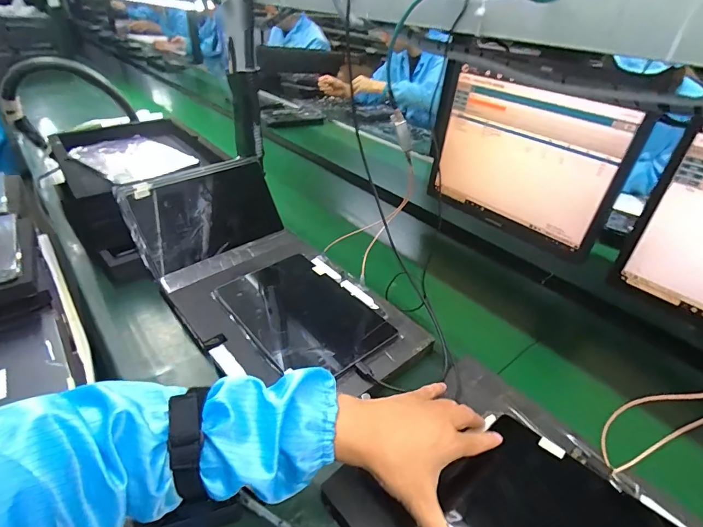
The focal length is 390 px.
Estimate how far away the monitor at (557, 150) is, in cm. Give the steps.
Opposite edges: (437, 120), (630, 170)
True span ≈ 38.7 cm
Span in the image = √((630 - 437)² + (170 - 120)²) = 199 px
Depth = focal length × true span / span in the image = 390 × 38.7 / 199 = 75.8 cm
